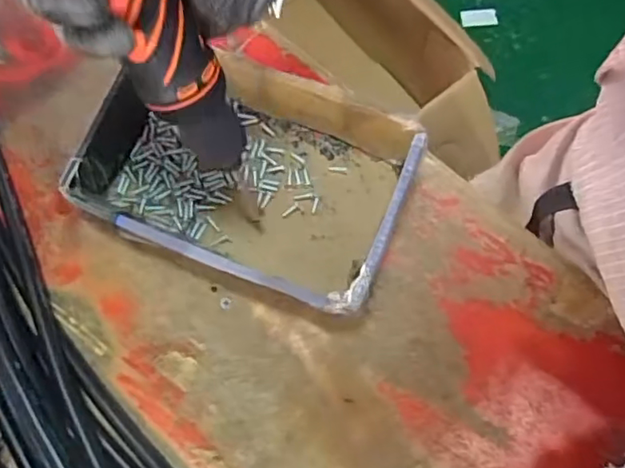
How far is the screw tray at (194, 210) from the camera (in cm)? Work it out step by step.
Edge pixels: (95, 116), (394, 229)
Real span ≈ 21.2 cm
Span in the image = sqrt((394 - 95)^2 + (229 - 116)^2) = 320 px
Focal length ≈ 560 px
Depth = focal length * real span / span in the image = 560 * 21.2 / 320 = 37.1 cm
